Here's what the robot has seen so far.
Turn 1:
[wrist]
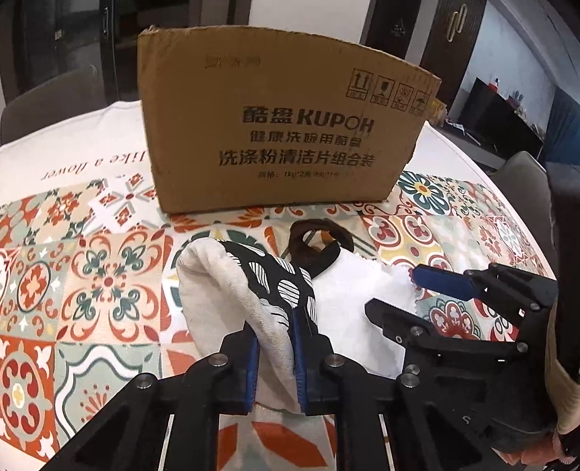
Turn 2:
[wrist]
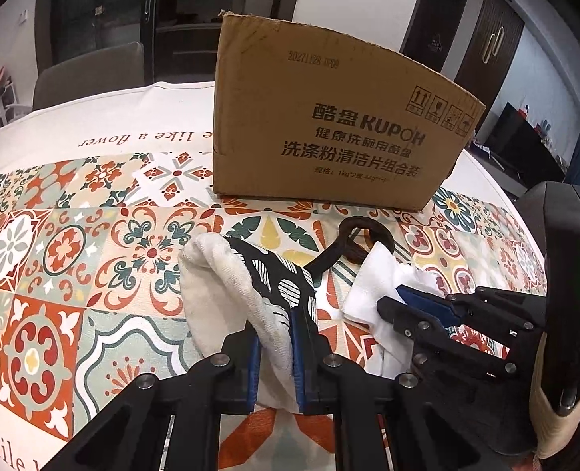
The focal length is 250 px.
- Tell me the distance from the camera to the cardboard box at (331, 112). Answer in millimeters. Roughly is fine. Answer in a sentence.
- That's 159 millimeters.
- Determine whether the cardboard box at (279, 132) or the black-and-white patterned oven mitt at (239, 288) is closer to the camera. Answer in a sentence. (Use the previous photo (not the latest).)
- I'd say the black-and-white patterned oven mitt.
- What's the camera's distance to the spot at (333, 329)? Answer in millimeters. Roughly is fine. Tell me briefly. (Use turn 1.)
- Looks like 154 millimeters.
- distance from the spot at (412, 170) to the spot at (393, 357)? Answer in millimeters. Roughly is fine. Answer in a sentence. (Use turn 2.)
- They're about 166 millimeters apart.
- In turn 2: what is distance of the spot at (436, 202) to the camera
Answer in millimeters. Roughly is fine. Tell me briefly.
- Estimated at 297 millimeters.
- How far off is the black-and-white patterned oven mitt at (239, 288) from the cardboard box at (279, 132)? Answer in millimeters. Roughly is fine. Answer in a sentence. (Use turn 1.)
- My estimate is 118 millimeters.
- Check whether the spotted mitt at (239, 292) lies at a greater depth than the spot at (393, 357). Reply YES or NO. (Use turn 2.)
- NO
